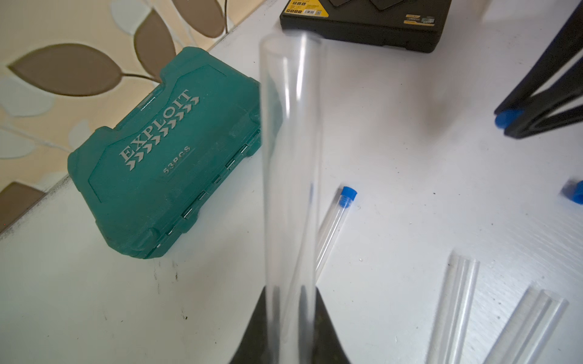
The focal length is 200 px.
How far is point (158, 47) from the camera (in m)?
0.351
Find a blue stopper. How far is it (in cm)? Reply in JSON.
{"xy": [349, 193], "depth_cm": 22.7}
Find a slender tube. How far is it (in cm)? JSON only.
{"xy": [452, 317], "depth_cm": 18.1}
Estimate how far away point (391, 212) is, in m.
0.221
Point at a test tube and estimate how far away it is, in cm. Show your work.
Location: (335, 217)
Edge pixels: (315, 261), (349, 187)
Size in pixels = sqrt((349 - 315)^2 + (261 - 187)^2) = 81 px
Real size ≈ 8.4 cm
Depth = focal length * real size / size in pixels = 200 * 8.4 / 81 = 20.7 cm
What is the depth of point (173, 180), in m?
0.223
